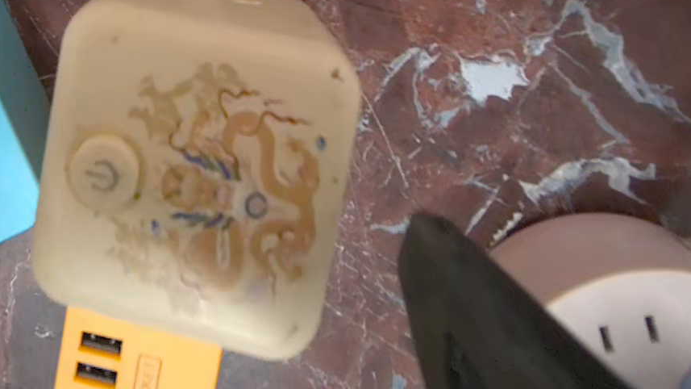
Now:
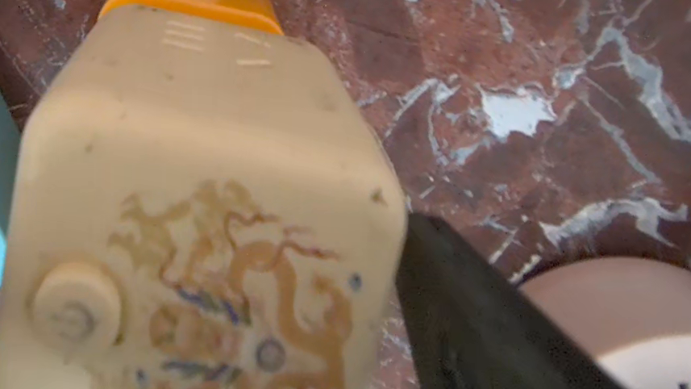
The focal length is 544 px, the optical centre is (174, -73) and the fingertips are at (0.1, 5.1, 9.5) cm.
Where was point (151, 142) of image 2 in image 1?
[165, 33]
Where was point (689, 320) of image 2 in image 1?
[654, 260]
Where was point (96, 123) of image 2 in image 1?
[120, 22]
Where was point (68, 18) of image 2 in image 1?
out of view
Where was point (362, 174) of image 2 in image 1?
[324, 58]
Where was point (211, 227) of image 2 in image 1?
[208, 101]
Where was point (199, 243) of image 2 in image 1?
[199, 114]
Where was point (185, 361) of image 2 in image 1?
[189, 212]
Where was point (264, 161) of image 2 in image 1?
[250, 50]
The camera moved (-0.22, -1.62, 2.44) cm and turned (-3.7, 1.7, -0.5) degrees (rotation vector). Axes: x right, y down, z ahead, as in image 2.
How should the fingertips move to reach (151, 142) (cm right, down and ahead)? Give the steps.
Same point in image 1: (165, 33)
Lens distortion: small
Without the rotation = (165, 33) rotated by (3.7, -1.7, 0.5) degrees = (148, -3)
Shift in y = -3 - 142 = -145 px
Pixels from centre = -3 - (-73) = 70 px
Depth = (focal length * move down - pixels from centre * move ahead) / shift = (544 * (-1.62) - 70 * 2.44) / (-145) = (-881.28 - 170.8) / (-145) = -1052.08 / (-145) = 7.3 cm
Right of the camera ~ -0.3 cm
Down from the camera ~ 2.7 cm
Offset = (right, down, depth) - fingertips = (-0.3, 2.7, 7.3) - (0.1, 5.1, 9.5) = (-0.4, -2.4, -2.2) cm
Between the fingers? no
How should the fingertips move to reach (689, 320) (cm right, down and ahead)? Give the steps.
Same point in image 1: (654, 260)
Lens distortion: small
Without the rotation = (654, 260) rotated by (3.7, -1.7, 0.5) degrees = (607, 210)
Shift in y = 210 - 320 = -110 px
Pixels from centre = 210 - (-73) = 283 px
Depth = (focal length * move down - pixels from centre * move ahead) / shift = (544 * (-1.62) - 283 * 2.44) / (-110) = (-881.28 - 690.52) / (-110) = -1571.8 / (-110) = 14.3 cm
Right of the camera ~ 13.6 cm
Down from the camera ~ 9.6 cm
Offset = (right, down, depth) - fingertips = (13.6, 9.6, 14.3) - (0.1, 5.1, 9.5) = (13.5, 4.5, 4.8) cm
Between the fingers? no
